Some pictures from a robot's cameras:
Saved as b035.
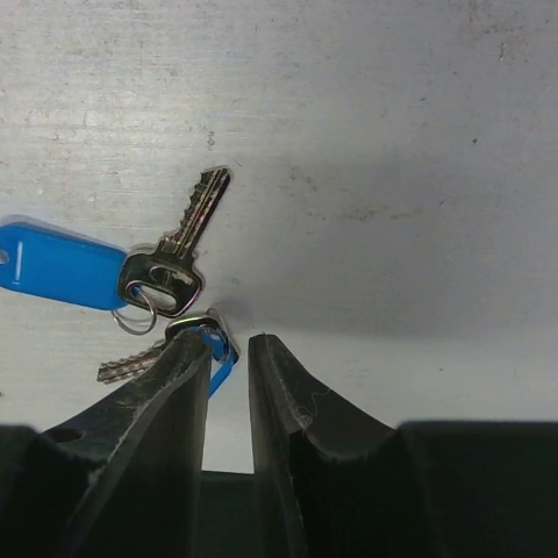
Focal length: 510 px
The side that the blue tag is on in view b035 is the left.
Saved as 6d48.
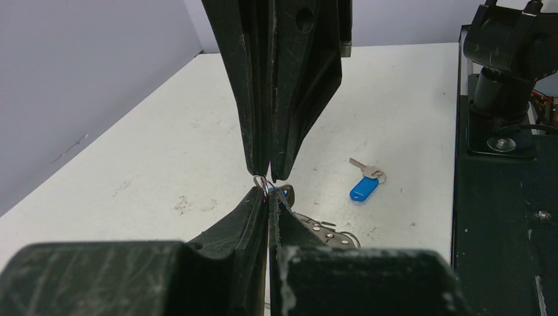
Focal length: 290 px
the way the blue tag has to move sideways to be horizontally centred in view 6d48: left.
